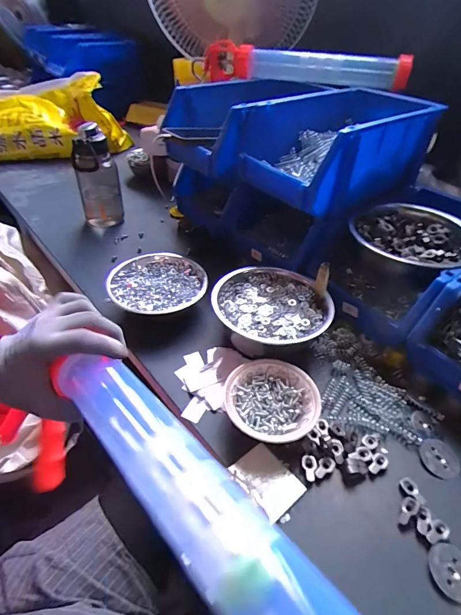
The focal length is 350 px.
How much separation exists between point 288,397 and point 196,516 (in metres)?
0.261

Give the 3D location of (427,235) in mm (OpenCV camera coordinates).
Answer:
(353, -129, 619)

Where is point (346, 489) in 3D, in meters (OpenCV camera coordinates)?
(0.136, 0.213, 0.406)

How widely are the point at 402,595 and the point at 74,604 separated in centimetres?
36.5

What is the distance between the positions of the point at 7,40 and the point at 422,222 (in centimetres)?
229.7

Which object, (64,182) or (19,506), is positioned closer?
(19,506)

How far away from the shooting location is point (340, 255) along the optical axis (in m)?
0.644

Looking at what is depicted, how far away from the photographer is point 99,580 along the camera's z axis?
0.429 meters

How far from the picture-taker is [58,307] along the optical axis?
348 millimetres

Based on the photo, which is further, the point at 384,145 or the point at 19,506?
the point at 19,506

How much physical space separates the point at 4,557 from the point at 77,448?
0.329m

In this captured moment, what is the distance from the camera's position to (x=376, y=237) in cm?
59.9

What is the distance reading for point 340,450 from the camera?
433 mm

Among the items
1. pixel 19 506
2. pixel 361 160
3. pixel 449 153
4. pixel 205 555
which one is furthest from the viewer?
pixel 449 153

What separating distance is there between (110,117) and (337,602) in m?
1.285

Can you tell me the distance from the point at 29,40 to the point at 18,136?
846 millimetres

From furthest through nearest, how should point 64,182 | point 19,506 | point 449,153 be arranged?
point 449,153 → point 64,182 → point 19,506

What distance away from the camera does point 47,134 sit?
42.34 inches

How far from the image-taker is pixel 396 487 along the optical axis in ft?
1.332

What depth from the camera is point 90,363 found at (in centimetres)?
32.4

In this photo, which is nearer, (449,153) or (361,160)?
(361,160)

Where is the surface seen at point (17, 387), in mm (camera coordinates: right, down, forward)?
(-199, 75, 324)

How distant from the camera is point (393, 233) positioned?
24.33 inches
